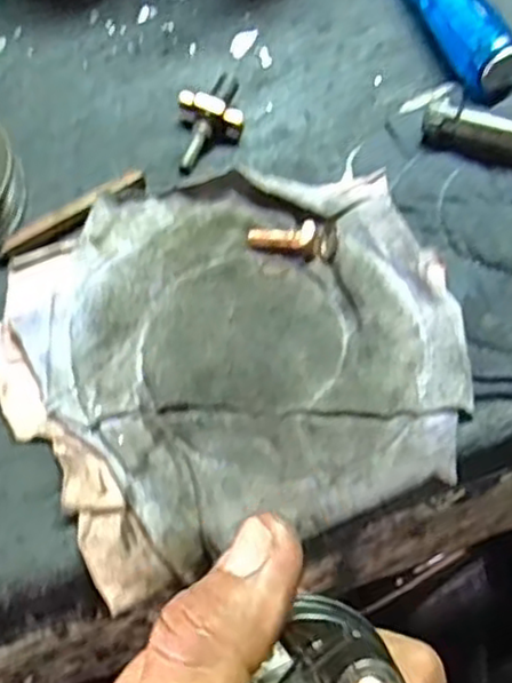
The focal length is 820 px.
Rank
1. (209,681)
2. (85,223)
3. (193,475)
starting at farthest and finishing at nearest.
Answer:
(85,223) > (193,475) > (209,681)

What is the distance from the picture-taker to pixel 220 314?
12.11 inches

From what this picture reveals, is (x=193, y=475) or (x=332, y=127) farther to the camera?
(x=332, y=127)

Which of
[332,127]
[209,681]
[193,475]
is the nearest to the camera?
[209,681]

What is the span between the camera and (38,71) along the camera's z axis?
383mm

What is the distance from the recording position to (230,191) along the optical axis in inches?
13.56

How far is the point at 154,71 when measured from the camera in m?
0.384

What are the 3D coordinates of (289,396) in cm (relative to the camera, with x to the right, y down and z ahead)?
(1.2, 2.0, 28.8)

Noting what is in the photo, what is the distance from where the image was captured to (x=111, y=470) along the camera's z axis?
0.282 metres

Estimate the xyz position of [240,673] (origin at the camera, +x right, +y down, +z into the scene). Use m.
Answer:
(-0.003, 0.068, 0.164)

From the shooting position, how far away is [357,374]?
29.2 centimetres

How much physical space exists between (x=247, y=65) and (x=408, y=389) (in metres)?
0.182

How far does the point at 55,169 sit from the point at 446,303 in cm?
17.7

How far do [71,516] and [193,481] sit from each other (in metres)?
0.043

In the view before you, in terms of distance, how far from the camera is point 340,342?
301mm

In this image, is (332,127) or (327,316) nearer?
(327,316)

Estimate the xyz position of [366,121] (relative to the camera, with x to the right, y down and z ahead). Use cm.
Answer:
(4.9, -9.6, 36.9)

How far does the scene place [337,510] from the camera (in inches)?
10.90

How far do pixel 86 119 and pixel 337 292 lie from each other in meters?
0.145

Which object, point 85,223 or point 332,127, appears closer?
point 85,223

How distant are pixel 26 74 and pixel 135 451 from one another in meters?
0.195

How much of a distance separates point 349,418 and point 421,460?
2.9 centimetres

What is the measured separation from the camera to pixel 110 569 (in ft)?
0.880
